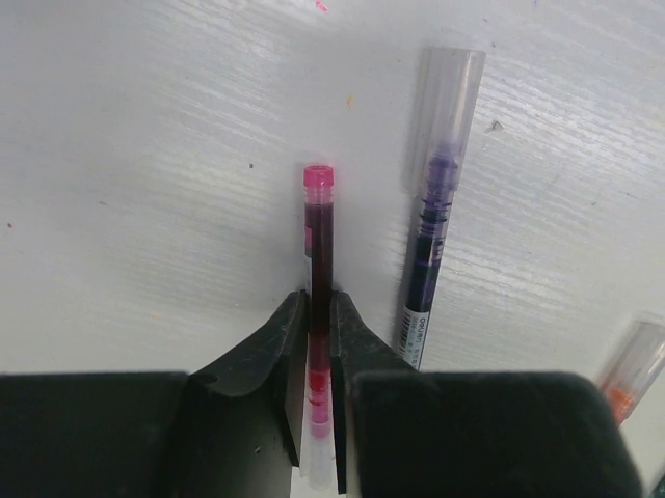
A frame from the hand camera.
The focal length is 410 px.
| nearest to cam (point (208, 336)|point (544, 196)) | point (544, 196) |
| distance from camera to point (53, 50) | 115 millimetres |
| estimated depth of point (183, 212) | 135 millimetres |
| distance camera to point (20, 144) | 126 millimetres |
